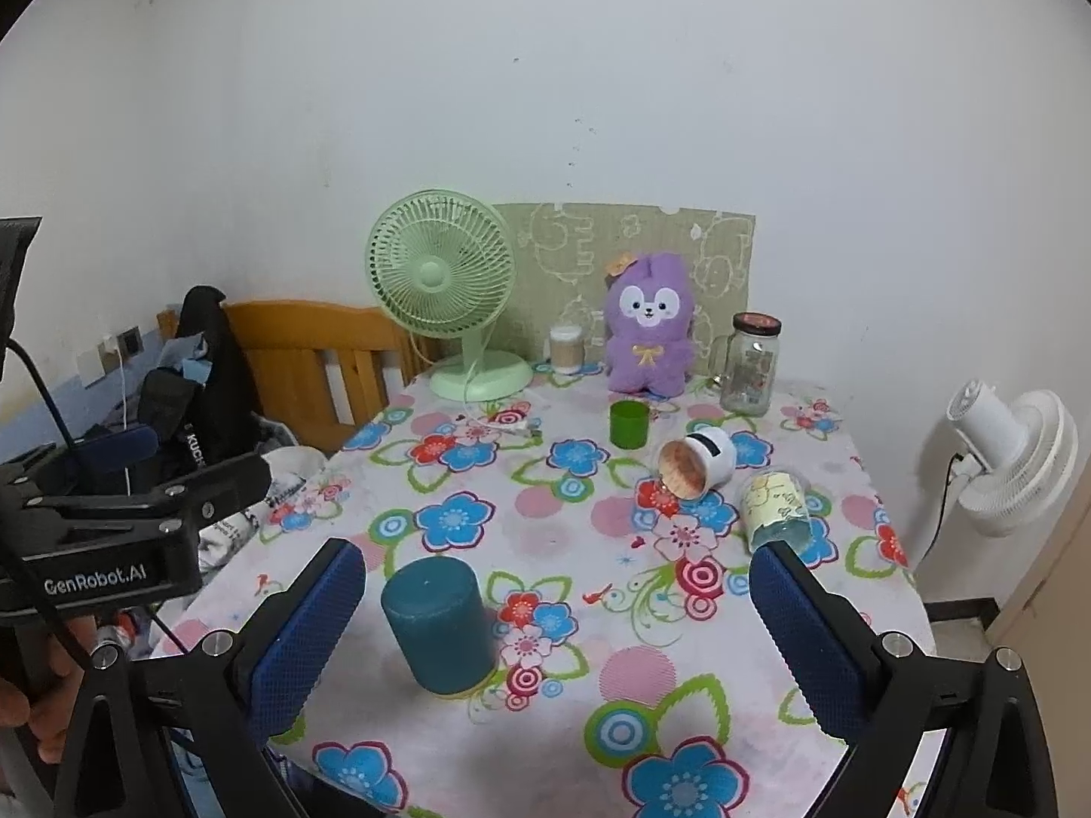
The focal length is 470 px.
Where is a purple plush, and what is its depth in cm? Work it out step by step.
Position in the image: (649, 303)
Opposite edges: (608, 324), (691, 324)
Span in pixels = 691 - 608 = 83 px
True span ≈ 12.9 cm
Distance from the camera = focal length · true span / span in pixels = 470 · 12.9 / 83 = 73.0 cm
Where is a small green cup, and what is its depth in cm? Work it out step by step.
Position in the image: (628, 415)
Opposite edges: (629, 399), (629, 448)
Span in pixels = 448 - 399 = 49 px
True span ≈ 6.6 cm
Distance from the camera = focal length · true span / span in pixels = 470 · 6.6 / 49 = 63.3 cm
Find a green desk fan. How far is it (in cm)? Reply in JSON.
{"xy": [439, 255], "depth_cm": 58.1}
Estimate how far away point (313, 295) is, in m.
0.897
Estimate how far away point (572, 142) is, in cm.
66.1
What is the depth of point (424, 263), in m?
0.578
